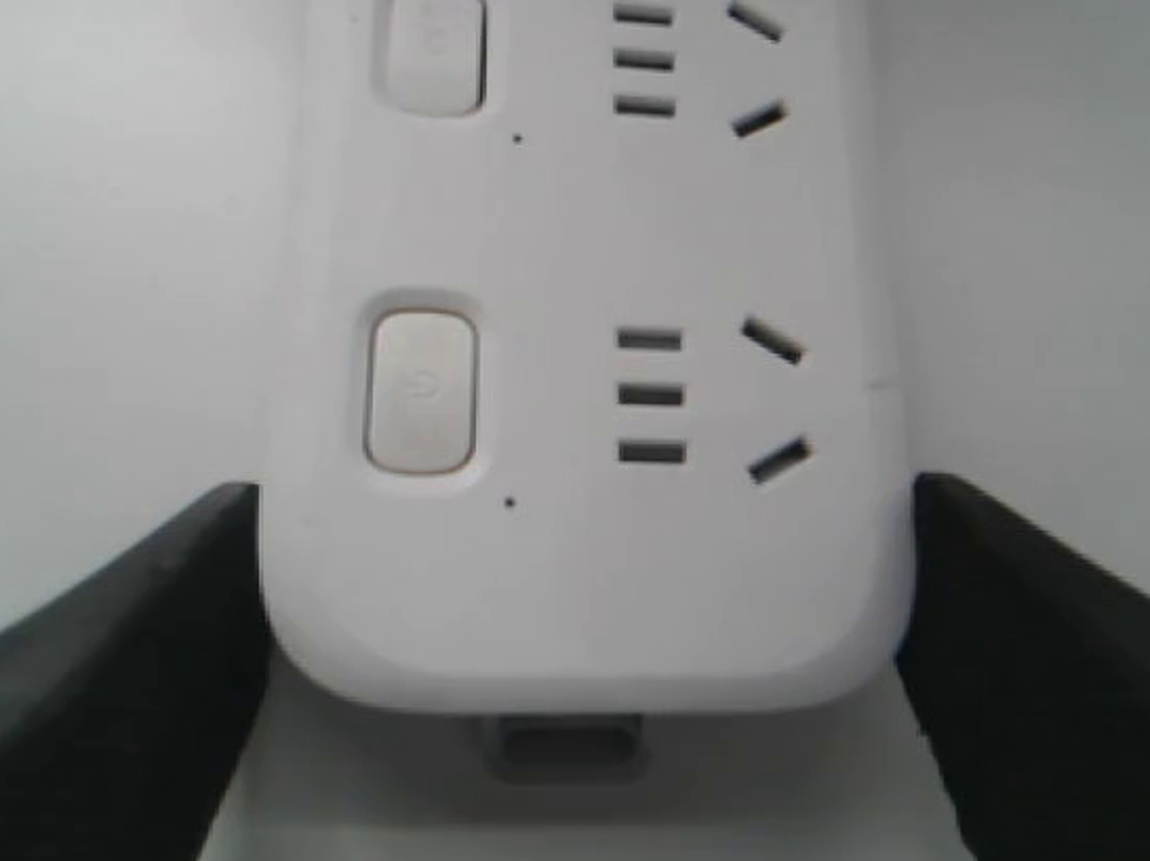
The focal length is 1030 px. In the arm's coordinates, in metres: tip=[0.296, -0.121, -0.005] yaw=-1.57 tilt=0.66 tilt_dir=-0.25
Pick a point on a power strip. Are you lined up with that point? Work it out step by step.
Power strip: at (586, 472)
Where the gripper would land if it went straight down: (589, 597)
Offset right in the image ≈ -0.004 m
Offset up in the image ≈ 0.012 m
Image right, in the arm's axes = (cos(yaw), sin(yaw)) = (cos(-1.57), sin(-1.57)) = (0.001, -1.000)
Image up, in the arm's axes = (-sin(yaw), cos(yaw)) = (1.000, 0.001)
Move = offset right × image right + offset up × image up = -0.004 × (0.001, -1.000) + 0.012 × (1.000, 0.001) = (0.012, 0.004) m
New position = tip + move = (0.296, -0.121) + (0.012, 0.004) = (0.308, -0.117) m
Distance to move = √(0.012² + 0.004²) = 0.013 m
Lined up (within 0.02 m)? 0.013 < 0.02, so yes
